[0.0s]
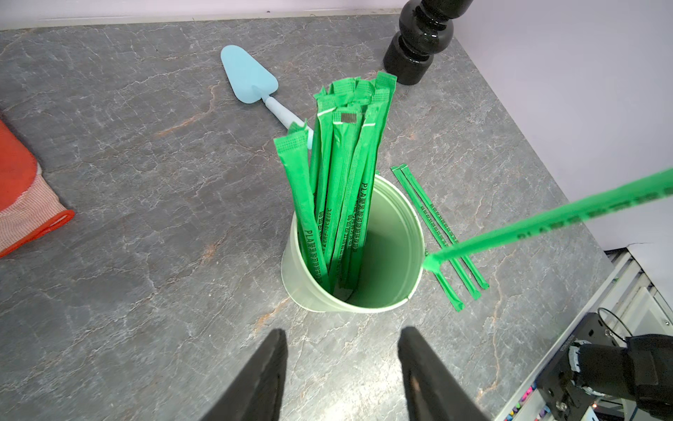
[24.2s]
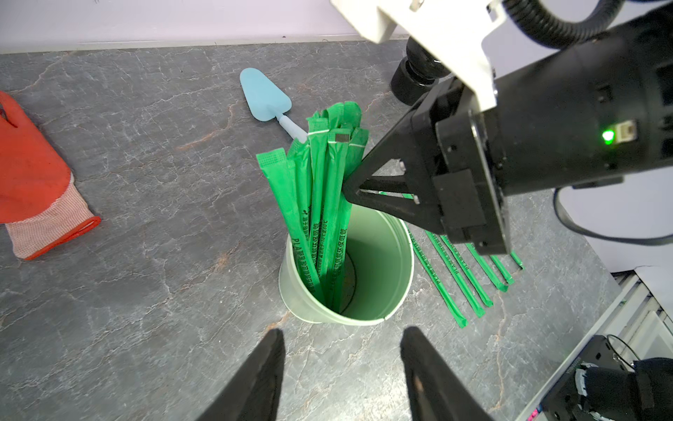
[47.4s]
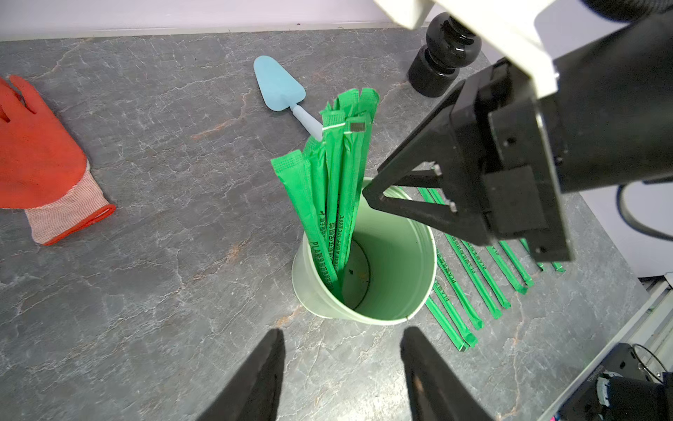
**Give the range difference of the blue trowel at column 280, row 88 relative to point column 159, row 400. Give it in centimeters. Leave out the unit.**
16.3

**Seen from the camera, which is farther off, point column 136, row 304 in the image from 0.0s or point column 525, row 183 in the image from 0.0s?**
point column 525, row 183 in the image from 0.0s

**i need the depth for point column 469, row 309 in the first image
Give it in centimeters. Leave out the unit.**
35.8

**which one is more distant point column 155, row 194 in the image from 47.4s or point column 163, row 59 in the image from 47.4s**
point column 163, row 59 in the image from 47.4s

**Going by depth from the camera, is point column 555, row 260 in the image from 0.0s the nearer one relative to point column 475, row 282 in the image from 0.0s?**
no

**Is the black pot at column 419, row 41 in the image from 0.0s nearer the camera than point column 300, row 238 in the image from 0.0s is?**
no

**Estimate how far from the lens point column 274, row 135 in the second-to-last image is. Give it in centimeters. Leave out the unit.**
39.2

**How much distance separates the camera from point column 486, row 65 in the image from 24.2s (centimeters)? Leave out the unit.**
9.3

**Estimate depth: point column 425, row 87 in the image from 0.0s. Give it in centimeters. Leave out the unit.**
51.1

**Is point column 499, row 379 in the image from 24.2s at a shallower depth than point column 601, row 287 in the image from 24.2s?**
yes

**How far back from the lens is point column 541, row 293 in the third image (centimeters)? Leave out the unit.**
39.3

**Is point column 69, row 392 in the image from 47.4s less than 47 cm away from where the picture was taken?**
yes

